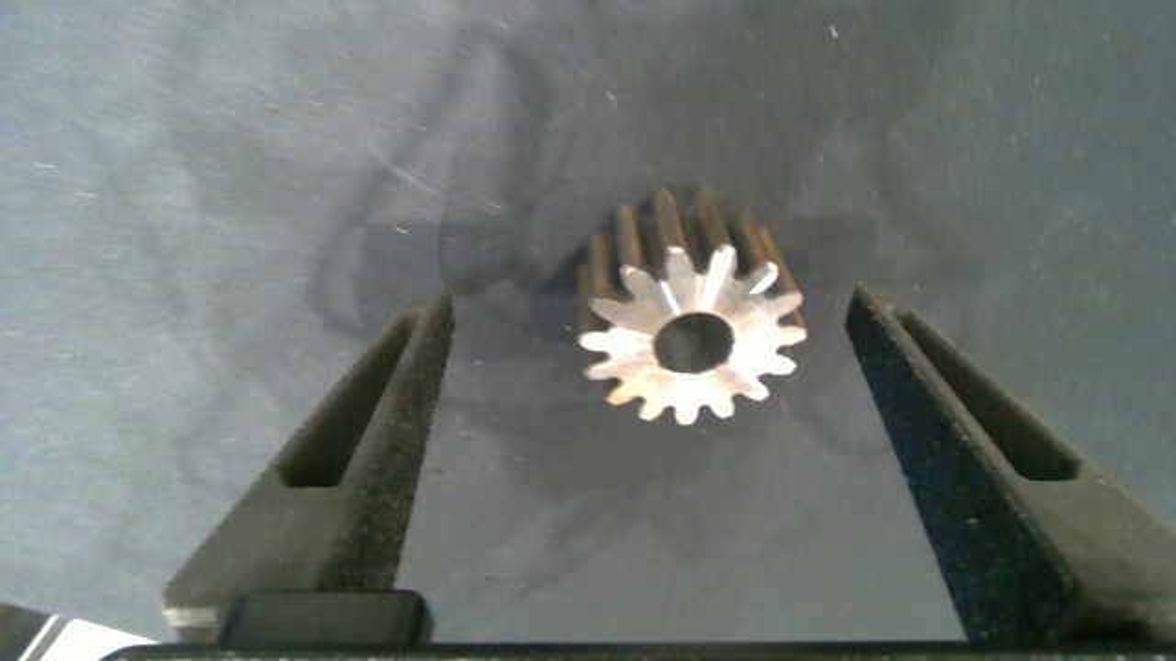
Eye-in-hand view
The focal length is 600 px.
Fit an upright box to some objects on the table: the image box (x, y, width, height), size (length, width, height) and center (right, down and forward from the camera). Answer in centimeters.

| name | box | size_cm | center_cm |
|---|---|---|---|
| metal pinion gear | [579, 189, 228, 235] | [4.0, 4.0, 2.5] | [2.0, -0.6, 12.1] |

